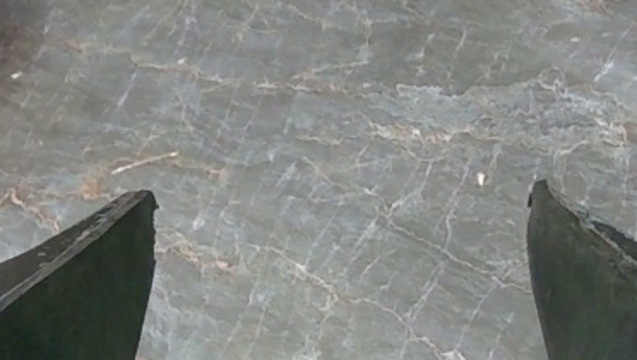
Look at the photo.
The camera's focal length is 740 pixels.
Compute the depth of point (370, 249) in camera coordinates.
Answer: Point (370, 249) sits about 28.5 centimetres away.
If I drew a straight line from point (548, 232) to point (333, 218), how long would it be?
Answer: I get 16.9 centimetres.
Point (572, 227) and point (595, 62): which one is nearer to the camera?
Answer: Point (572, 227), by the look of it.
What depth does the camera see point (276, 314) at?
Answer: Maybe 28.5 centimetres.
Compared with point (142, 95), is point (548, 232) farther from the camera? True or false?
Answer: False
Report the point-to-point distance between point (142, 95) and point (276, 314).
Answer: They're about 14.5 centimetres apart.
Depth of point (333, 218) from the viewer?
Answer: Point (333, 218) sits about 29.8 centimetres away.
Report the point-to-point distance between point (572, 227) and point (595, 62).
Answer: roughly 19.5 centimetres
